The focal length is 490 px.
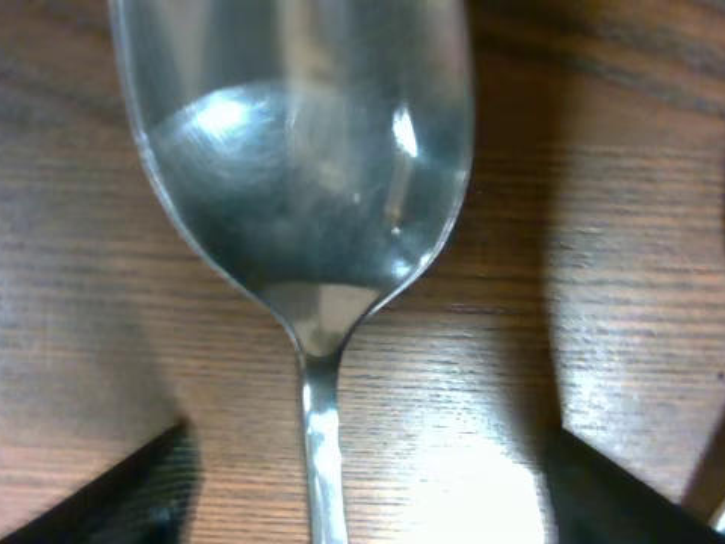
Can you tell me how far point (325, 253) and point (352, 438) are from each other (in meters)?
0.041

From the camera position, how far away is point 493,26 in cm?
6.4

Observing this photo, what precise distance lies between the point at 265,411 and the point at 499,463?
1.85 inches

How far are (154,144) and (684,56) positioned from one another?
0.073 m

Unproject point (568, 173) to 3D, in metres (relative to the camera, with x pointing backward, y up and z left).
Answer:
(-0.072, 0.015, -0.031)

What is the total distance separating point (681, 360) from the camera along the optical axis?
0.282 ft

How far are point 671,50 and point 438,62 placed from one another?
0.104 ft

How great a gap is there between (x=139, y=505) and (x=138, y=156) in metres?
0.052

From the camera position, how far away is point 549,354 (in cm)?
8.6

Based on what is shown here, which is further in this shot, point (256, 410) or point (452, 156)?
point (256, 410)

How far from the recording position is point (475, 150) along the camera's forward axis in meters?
0.071

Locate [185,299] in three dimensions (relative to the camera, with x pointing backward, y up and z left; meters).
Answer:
(-0.082, -0.005, 0.030)

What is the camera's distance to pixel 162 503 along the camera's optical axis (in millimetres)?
80

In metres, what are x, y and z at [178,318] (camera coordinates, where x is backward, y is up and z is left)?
(-0.084, -0.008, 0.031)

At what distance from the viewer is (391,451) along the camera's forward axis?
0.096 meters

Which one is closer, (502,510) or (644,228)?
(644,228)

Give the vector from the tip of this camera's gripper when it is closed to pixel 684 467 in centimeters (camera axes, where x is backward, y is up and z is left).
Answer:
(-0.2, -0.5, -6.4)

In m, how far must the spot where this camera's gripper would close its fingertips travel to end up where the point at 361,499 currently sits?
0.014

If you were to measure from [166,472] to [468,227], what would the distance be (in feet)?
0.209

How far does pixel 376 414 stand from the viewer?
9.2 cm

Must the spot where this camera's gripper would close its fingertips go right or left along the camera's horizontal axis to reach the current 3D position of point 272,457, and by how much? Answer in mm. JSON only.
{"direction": "left", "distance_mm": 18}

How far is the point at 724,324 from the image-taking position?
83 millimetres

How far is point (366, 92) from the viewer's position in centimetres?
6.4

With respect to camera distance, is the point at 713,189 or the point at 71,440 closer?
the point at 713,189
